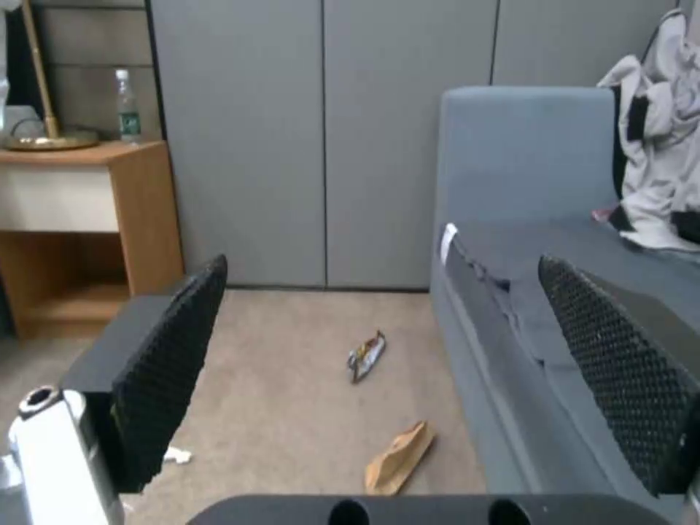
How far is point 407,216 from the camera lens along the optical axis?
4.418ft

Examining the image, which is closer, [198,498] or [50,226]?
[198,498]

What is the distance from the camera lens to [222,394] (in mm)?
939

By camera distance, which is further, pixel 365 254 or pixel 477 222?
pixel 365 254

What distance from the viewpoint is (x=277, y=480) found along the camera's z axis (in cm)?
72.8

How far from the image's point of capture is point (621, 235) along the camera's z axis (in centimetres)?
88.6

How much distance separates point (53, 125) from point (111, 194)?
298mm

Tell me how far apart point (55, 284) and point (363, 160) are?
3.800 ft

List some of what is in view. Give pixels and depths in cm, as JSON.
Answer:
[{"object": "dark wrapper", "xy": [366, 354], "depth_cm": 105.1}, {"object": "brown paper scrap", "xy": [399, 459], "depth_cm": 74.4}]

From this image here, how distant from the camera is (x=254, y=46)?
117.3 cm

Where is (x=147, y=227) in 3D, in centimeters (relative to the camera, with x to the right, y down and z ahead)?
(-66.9, -8.5, 116.7)

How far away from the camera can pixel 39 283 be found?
1201mm

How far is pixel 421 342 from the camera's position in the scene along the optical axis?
1173mm

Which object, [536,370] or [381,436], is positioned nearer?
[536,370]

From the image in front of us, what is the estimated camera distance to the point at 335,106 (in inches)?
48.40

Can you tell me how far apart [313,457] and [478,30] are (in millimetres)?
1076

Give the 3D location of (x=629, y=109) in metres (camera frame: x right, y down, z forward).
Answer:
(0.805, -0.327, 1.008)

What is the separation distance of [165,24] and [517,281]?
1.211m
